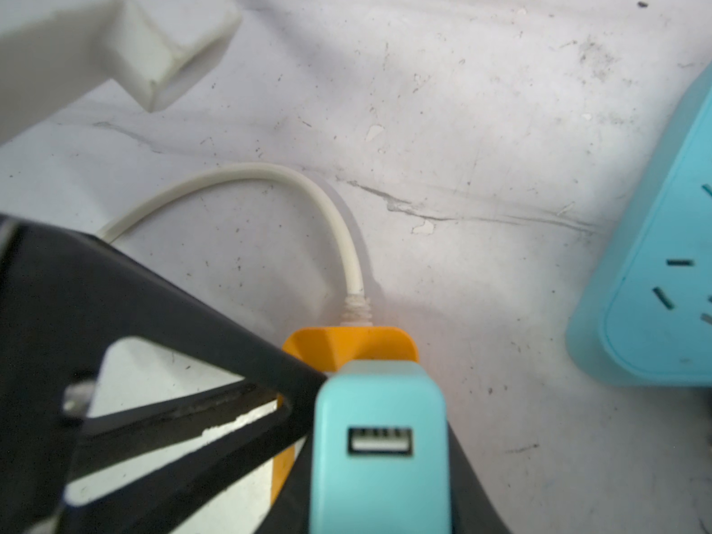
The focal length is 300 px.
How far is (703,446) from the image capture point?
110 millimetres

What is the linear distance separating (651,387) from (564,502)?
5.6 centimetres

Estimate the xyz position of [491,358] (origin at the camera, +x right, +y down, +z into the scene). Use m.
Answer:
(0.058, 0.036, 0.127)

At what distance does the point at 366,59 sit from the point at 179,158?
11.5 cm

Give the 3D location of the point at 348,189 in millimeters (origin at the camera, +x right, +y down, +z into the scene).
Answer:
(-3, -37, 152)

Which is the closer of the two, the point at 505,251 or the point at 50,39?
the point at 50,39

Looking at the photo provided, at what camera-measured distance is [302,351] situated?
109 mm

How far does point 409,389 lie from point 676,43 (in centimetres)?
22.0

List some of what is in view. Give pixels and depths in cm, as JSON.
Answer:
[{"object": "teal plug", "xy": [378, 417], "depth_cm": 5.8}, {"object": "orange socket", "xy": [347, 344], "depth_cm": 10.7}]

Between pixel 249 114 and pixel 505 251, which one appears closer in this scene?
pixel 505 251

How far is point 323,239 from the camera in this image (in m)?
0.149

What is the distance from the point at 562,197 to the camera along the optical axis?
0.136 meters

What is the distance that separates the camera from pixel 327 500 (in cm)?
5.6

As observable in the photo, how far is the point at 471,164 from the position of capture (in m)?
0.146

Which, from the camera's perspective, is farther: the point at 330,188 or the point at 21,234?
the point at 330,188

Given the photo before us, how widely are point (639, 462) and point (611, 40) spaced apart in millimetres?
188

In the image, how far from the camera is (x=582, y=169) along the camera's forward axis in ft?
0.449

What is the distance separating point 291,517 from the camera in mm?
62
